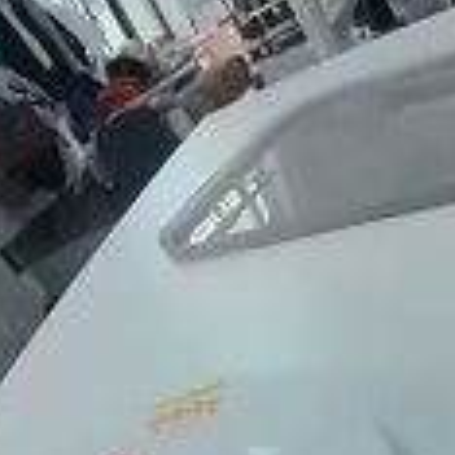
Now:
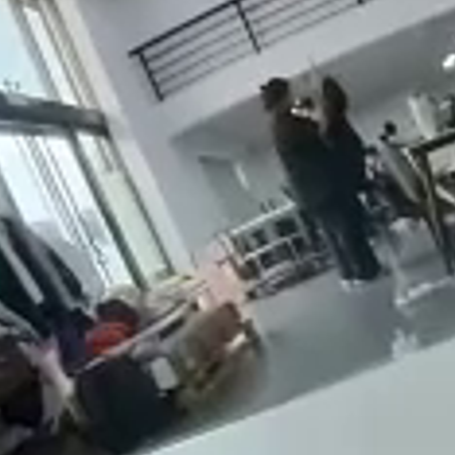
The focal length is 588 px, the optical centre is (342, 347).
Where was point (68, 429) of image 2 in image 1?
[90, 188]
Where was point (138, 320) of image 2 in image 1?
[149, 75]
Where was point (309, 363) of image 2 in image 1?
hidden
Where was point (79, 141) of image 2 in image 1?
out of view
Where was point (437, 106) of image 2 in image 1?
out of view
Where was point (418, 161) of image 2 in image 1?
out of view
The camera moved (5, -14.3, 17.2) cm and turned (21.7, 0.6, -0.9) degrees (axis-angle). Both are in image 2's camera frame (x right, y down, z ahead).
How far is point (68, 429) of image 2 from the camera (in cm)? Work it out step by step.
Match in image 1: (90, 188)
Lens distortion: too large to triangulate
Estimated depth: about 293.4 cm
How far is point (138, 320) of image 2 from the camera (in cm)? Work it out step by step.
Match in image 1: (149, 75)
Lens distortion: too large to triangulate
Estimated depth: about 311.7 cm
